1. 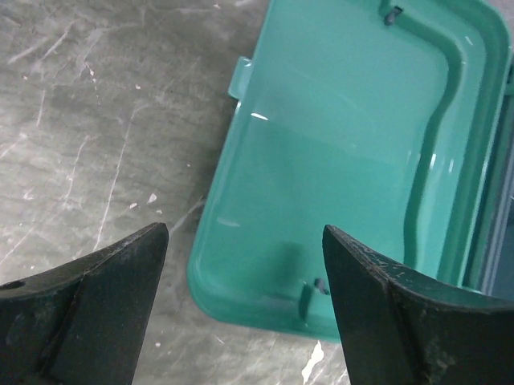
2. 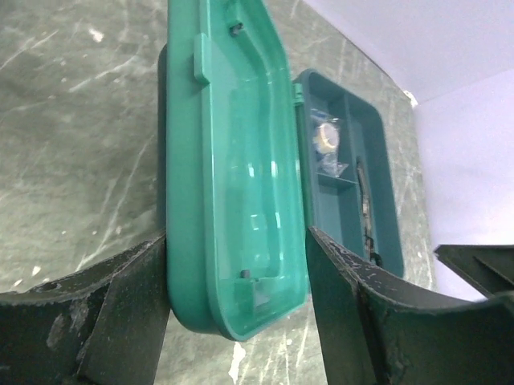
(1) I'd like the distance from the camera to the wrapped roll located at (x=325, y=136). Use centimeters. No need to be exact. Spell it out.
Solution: Thirty-one centimetres
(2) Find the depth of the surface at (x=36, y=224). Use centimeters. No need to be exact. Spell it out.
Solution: Twenty-four centimetres
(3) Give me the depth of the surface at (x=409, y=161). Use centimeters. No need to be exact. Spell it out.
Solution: Seventy-eight centimetres
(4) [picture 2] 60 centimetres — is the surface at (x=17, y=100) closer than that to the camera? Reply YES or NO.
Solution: YES
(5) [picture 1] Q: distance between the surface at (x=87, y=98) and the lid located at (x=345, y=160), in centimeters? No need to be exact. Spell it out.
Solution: Sixteen centimetres
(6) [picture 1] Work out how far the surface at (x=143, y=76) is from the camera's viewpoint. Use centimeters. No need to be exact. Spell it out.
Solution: Twenty centimetres
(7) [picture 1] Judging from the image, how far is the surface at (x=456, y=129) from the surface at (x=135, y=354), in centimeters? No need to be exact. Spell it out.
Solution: Twenty-two centimetres
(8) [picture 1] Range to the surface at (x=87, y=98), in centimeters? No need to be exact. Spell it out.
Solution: Eighteen centimetres
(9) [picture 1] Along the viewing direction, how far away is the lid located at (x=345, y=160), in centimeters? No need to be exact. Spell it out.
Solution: Eighteen centimetres
